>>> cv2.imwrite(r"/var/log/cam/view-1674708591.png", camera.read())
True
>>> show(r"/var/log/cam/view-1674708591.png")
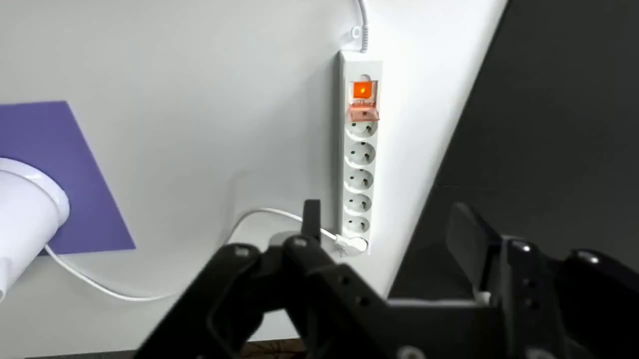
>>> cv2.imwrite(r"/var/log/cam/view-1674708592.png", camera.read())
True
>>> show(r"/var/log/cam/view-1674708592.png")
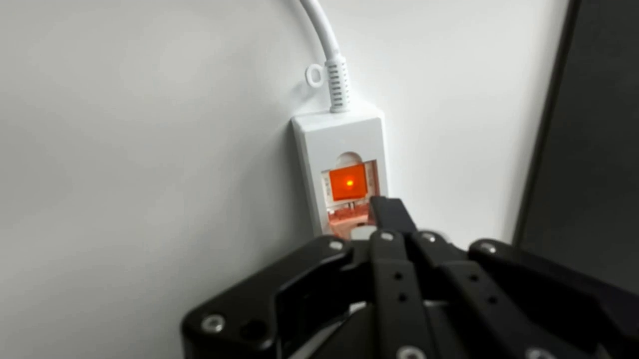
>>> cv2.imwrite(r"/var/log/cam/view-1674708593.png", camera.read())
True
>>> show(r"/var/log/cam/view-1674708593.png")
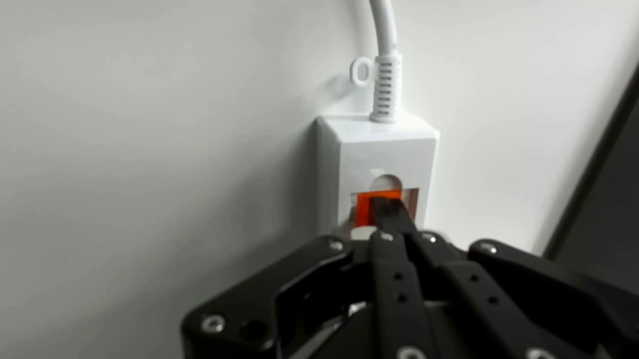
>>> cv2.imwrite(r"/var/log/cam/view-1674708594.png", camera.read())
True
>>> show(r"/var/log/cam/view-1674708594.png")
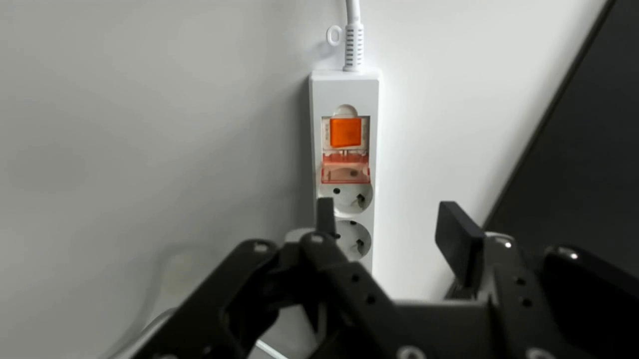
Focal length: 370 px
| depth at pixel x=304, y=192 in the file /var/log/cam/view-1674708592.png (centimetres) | 24.8 |
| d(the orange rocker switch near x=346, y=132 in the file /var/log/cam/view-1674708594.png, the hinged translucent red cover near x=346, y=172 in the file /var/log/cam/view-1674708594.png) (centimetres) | 2.9 |
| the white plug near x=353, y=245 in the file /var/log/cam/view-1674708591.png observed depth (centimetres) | 57.0 |
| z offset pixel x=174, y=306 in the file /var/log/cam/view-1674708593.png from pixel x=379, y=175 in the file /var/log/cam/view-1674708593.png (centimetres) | 5.6 |
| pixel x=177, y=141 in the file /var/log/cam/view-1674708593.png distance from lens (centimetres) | 17.6 |
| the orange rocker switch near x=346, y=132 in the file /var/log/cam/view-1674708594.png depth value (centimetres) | 25.3 |
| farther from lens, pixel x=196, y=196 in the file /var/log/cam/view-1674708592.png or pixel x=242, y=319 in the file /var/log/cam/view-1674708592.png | pixel x=196, y=196 in the file /var/log/cam/view-1674708592.png |
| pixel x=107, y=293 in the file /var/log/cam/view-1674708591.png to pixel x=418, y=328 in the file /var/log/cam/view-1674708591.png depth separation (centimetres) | 56.3 |
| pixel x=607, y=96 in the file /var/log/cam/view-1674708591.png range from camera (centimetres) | 49.2 |
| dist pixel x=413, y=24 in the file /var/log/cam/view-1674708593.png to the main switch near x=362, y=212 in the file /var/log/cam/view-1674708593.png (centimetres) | 9.3 |
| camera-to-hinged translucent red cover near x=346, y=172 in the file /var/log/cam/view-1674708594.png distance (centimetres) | 26.1 |
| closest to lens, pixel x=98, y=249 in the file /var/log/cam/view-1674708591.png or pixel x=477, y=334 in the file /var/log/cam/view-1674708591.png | pixel x=477, y=334 in the file /var/log/cam/view-1674708591.png |
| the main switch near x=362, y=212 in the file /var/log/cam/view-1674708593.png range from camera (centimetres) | 16.6 |
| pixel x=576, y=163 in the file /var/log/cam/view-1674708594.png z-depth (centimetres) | 28.8 |
